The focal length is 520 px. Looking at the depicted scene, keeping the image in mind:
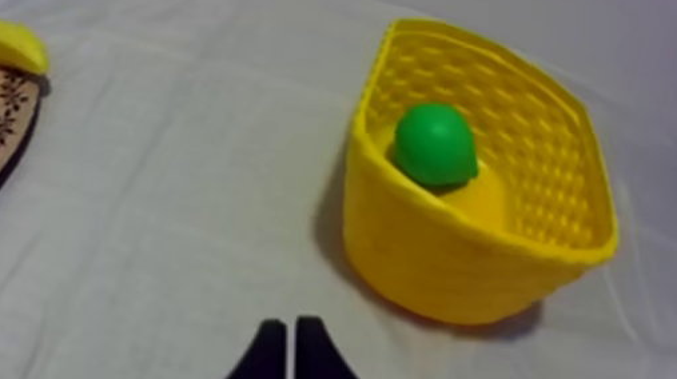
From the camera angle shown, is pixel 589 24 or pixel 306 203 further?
pixel 589 24

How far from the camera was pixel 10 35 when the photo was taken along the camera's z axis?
0.326 meters

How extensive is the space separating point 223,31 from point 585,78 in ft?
1.598

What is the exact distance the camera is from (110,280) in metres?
0.269

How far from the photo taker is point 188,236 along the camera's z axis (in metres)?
0.307

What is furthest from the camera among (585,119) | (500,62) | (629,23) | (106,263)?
(629,23)

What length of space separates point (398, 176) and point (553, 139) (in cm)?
20.9

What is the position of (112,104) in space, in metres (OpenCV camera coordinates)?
(-0.168, -0.065, 0.360)

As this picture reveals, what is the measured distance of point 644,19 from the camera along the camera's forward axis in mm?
582

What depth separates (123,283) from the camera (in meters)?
0.271

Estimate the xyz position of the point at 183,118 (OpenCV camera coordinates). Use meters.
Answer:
(-0.115, -0.054, 0.374)

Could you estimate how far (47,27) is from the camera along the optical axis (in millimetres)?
401

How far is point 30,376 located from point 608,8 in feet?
2.337

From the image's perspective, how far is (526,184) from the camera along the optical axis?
1.332 feet

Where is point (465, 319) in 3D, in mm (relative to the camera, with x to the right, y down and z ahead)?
(79, 80, 309)

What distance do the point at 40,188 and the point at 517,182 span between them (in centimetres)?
36.1

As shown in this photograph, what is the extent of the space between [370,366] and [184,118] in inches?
8.78

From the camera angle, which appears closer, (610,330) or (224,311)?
(224,311)

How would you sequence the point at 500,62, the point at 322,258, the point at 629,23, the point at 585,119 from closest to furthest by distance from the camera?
the point at 322,258 < the point at 585,119 < the point at 500,62 < the point at 629,23

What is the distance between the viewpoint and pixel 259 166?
365 millimetres

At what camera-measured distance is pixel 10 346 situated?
221mm

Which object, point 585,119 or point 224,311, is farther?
point 585,119

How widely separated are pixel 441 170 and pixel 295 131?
11.6 cm
